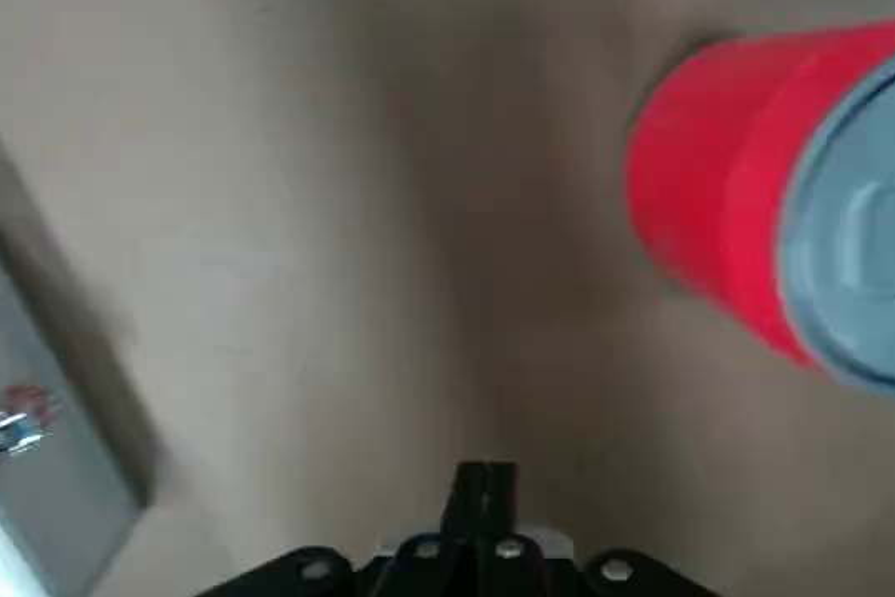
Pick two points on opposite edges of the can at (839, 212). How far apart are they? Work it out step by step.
Physical size: about 16.7 cm
Opposite edges: (839, 29), (839, 379)
Size in pixels = 379 - 29 = 350 px
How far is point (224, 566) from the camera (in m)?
0.512
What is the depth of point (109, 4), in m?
0.386
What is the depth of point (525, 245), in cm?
46.5
